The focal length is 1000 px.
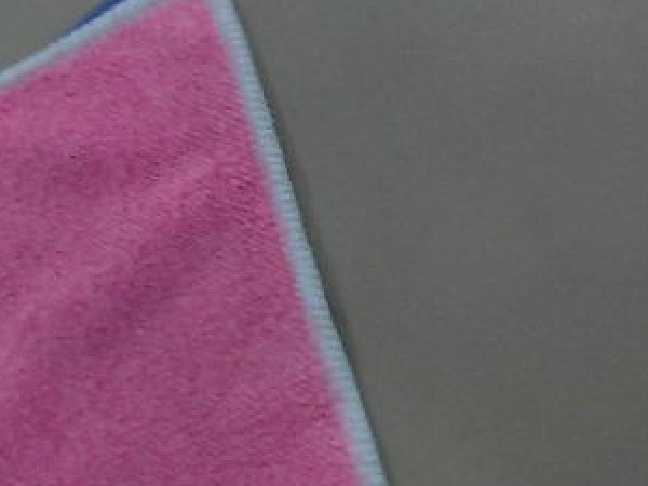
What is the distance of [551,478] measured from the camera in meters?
0.22

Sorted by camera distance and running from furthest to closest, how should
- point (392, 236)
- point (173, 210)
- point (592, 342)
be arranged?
1. point (173, 210)
2. point (392, 236)
3. point (592, 342)

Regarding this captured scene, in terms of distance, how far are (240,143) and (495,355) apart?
3.38 inches

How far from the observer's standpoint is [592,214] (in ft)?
0.72

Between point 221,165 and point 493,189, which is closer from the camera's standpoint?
point 493,189

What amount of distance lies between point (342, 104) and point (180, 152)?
0.05 meters

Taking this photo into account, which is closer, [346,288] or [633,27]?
[633,27]

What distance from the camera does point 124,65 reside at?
0.919 ft

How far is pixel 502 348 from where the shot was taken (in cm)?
22.8

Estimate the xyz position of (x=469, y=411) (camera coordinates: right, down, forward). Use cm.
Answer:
(3.4, 3.9, 23.1)

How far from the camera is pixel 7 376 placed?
28.6 centimetres

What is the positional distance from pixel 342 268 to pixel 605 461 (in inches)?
3.08

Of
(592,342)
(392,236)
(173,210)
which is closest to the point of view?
(592,342)

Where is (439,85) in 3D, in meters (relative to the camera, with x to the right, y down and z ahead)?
(0.028, -0.038, 0.239)

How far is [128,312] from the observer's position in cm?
27.1

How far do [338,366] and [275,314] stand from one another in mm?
21

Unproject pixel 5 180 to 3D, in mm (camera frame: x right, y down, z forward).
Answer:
(-88, -18, 295)

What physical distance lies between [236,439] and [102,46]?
11.4 centimetres

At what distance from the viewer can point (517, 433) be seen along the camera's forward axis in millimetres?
225

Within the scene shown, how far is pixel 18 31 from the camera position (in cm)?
30.1

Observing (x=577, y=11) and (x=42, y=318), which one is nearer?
(x=577, y=11)

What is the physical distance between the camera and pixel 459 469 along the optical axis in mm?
231

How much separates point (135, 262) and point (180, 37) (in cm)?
6.0
